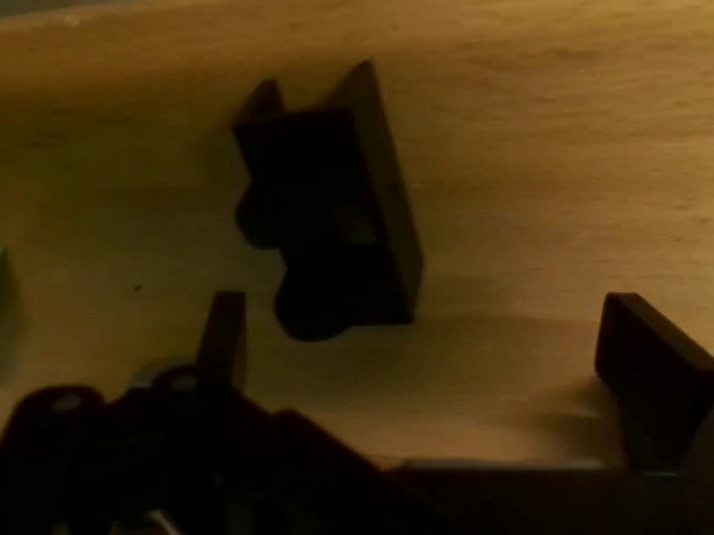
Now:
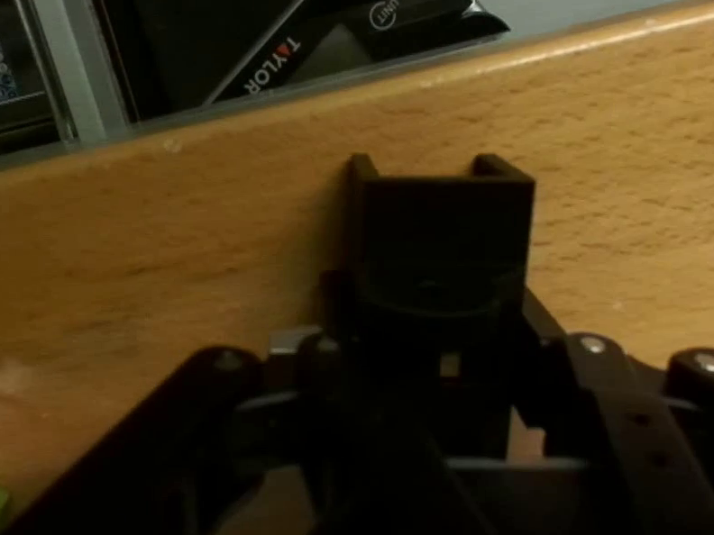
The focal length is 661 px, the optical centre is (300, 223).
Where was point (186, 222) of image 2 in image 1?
[91, 80]
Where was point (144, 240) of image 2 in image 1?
[64, 89]
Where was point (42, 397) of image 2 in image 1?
[15, 188]
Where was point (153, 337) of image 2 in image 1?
[81, 159]
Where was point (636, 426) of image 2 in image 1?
on the gripper
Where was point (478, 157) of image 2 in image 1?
[302, 58]
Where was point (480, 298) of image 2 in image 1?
moved
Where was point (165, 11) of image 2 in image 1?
out of view
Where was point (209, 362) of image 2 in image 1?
on the gripper
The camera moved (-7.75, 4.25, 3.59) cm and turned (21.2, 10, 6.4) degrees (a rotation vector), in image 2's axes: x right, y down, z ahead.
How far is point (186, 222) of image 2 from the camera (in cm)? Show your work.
Match in image 1: (91, 80)
Lens distortion: small
Without the rotation = (91, 80) rotated by (-21.2, -10, -6.4) degrees = (-46, 359)
Shift in x = -46 − 186 = -232 px
Pixels from centre = -46 − 300 = -346 px
Depth = (focal length × move right − pixels from centre × move ahead) ÷ shift = (661 × (-7.75) − (-346) × 3.59) ÷ (-232) = (-5122.75 − (-1242.14)) ÷ (-232) = -3880.61 ÷ (-232) = 16.7 cm
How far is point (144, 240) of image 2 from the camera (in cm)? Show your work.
Match in image 1: (64, 89)
Lens distortion: small
Without the rotation = (64, 89) rotated by (-21.2, -10, -6.4) degrees = (-78, 372)
Shift in x = -78 − 144 = -222 px
Pixels from centre = -78 − 300 = -378 px
Depth = (focal length × move right − pixels from centre × move ahead) ÷ shift = (661 × (-7.75) − (-378) × 3.59) ÷ (-222) = (-5122.75 − (-1357.02)) ÷ (-222) = -3765.73 ÷ (-222) = 17.0 cm
